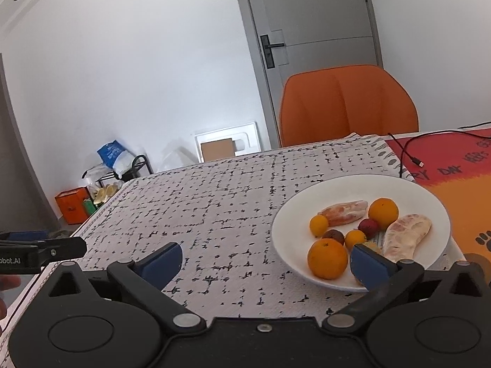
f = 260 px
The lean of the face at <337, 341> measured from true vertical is 67°.
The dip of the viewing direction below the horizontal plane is 25°.
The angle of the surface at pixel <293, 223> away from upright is 50°.
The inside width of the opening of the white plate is 0.190 m.
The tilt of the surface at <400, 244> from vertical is 82°.
